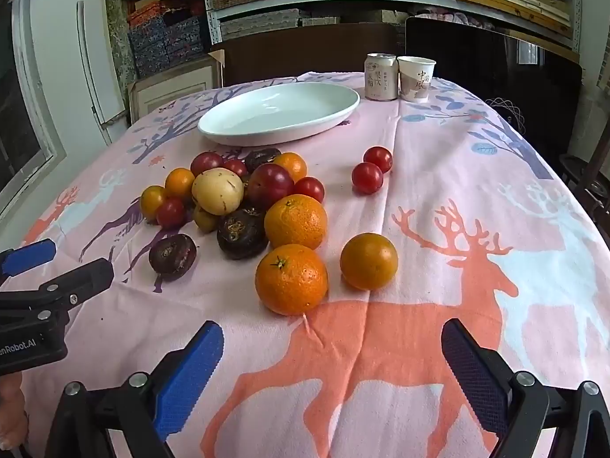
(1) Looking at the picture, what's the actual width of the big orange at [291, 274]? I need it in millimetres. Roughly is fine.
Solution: 44 millimetres
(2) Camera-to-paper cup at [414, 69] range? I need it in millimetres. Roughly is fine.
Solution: 394 millimetres
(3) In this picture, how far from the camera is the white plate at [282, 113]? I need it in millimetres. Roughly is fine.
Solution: 420 millimetres
